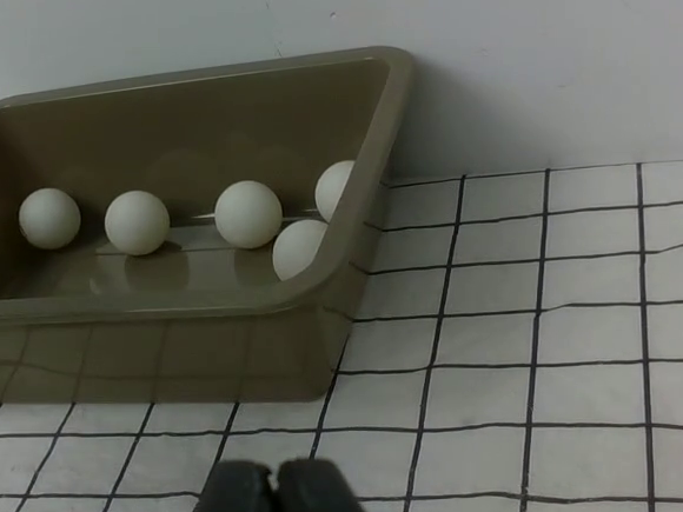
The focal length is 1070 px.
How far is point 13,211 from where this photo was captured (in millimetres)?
683

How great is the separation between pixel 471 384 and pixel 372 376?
0.049 meters

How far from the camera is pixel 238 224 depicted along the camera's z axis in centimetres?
61.1

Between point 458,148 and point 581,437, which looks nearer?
point 581,437

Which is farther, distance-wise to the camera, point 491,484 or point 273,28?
point 273,28

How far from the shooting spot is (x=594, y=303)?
1.739ft

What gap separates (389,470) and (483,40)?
0.821ft

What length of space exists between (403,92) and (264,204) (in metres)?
0.108

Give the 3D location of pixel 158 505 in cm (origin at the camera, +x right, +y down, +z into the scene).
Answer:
(-8.4, 11.5, 48.5)

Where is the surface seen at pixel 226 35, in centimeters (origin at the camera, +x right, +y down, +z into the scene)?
(-6.8, -13.0, 62.8)

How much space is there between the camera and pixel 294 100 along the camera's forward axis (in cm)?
61.7

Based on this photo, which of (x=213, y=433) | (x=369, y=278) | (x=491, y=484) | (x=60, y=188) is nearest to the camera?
(x=491, y=484)

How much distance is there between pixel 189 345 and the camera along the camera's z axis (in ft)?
1.607

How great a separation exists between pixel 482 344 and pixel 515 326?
0.019m

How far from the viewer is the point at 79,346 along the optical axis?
0.506 meters

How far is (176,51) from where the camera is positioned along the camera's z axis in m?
0.643

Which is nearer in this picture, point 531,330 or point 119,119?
point 531,330

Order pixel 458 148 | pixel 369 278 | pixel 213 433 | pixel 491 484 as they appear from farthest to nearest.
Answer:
pixel 458 148, pixel 369 278, pixel 213 433, pixel 491 484

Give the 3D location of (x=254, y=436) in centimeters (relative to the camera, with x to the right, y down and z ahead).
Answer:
(-4.1, 8.6, 50.8)

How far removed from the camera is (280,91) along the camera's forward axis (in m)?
0.615

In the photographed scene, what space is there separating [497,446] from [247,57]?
0.944 feet

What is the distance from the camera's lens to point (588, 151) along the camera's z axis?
62.1 centimetres

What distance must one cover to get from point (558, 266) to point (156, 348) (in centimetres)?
21.1
